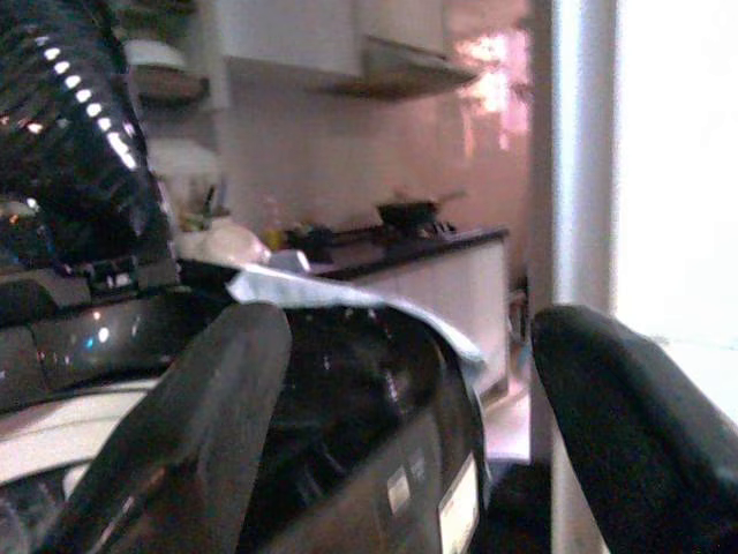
<question>camera to the point at 40,357 distance pls
Give it in cm.</question>
<answer>47.7</answer>
<question>how far is it the point at 40,357 to the point at 428,495
Give it in cm.</question>
<answer>42.2</answer>
<question>Could you estimate how far the point at 243,334 is from the camera in cm?</question>
<answer>8.2</answer>
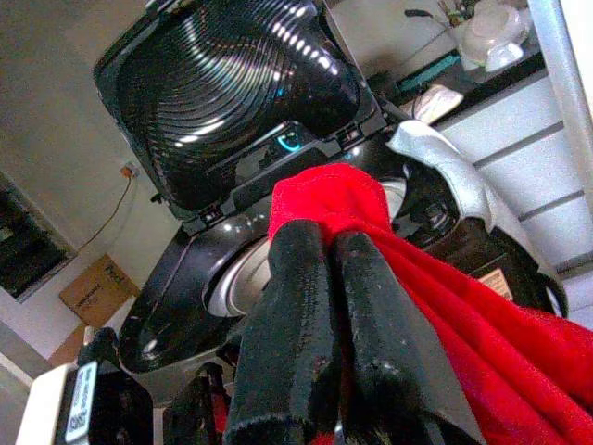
<question>camera to the point at 174,99 distance pls
Give it in cm.</question>
<answer>71.7</answer>
<question>how far is it the point at 174,99 to the point at 389,386
Give it in cm.</question>
<answer>74.9</answer>
<question>Could you estimate how far the point at 389,386 is from the camera in cm?</question>
<answer>5.7</answer>
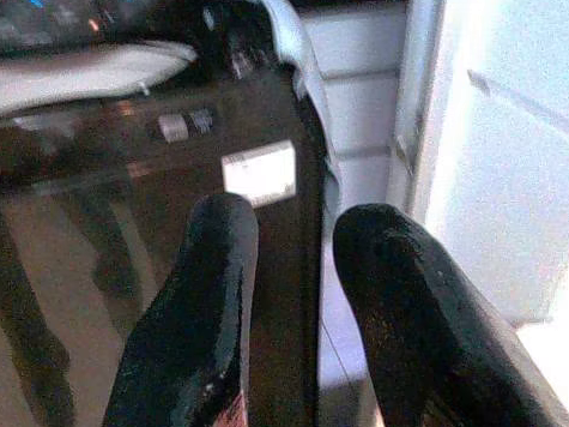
<question>camera to the point at 519,84 distance pls
Give it in cm.</question>
<answer>28.3</answer>
<question>how far is it the point at 502,202 to the point at 524,289
Give it in cm.</question>
<answer>5.5</answer>
<question>Could you estimate how far the point at 512,259 is from the camera in cm?</question>
<answer>31.2</answer>
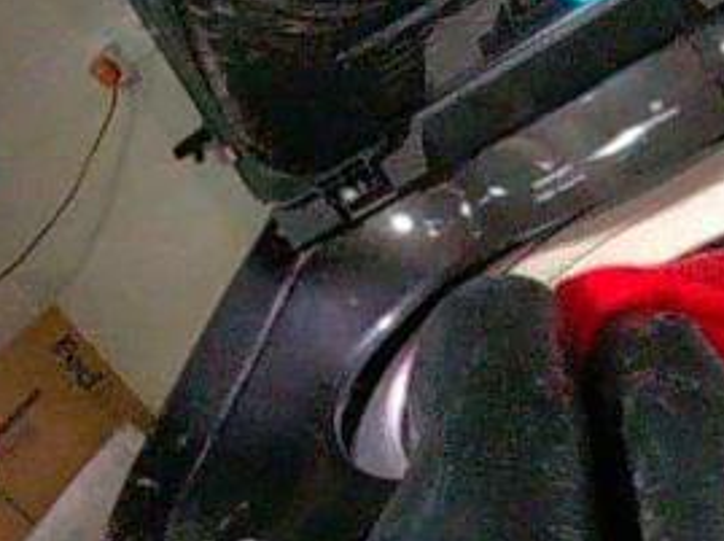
<question>camera to the point at 356,337 distance pls
Give it in cm.</question>
<answer>85.5</answer>
<question>how far is it the point at 208,49 to the point at 380,456
Give it in cm.</question>
<answer>31.5</answer>
<question>Could you estimate how far the point at 545,41 is from the camera in cm?</question>
<answer>77.9</answer>
